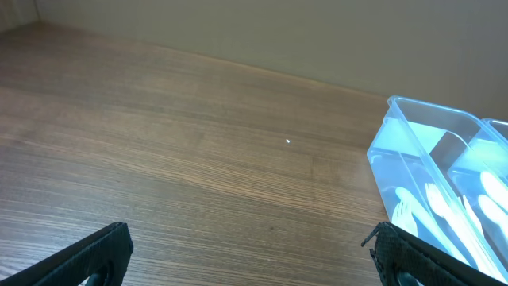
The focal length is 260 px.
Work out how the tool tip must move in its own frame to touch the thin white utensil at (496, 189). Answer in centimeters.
right 30.5 / down 12.0 / forward 19.2
